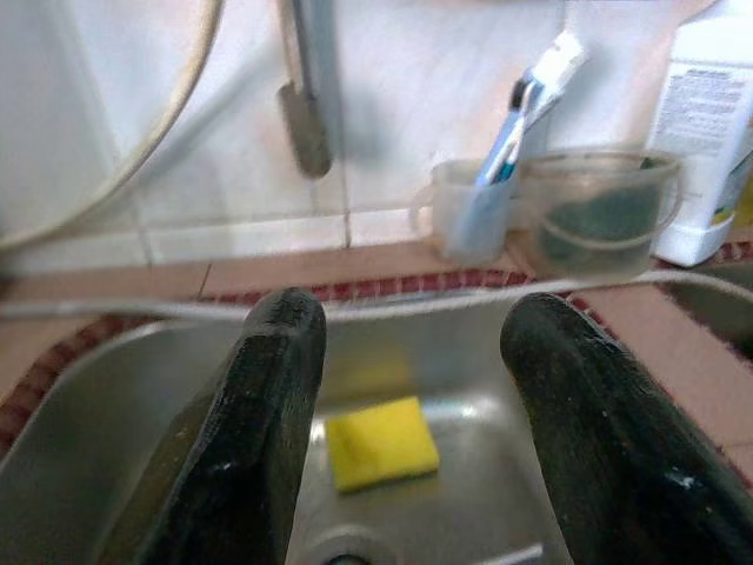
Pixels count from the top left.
1. Is the gripper opening of 0.055 m too narrow to fit around the yellow sponge near (382, 441)?
1. No
2. Yes
2.
2. If the robot picked up the white container near (701, 124), which way would it have to carry it in the image to reach the yellow sponge near (382, 441), down or up?
1. up
2. down
2.
3. Find the yellow sponge near (382, 441) in the image. Is the white container near (701, 124) to the right or left of it?
1. right
2. left
1.
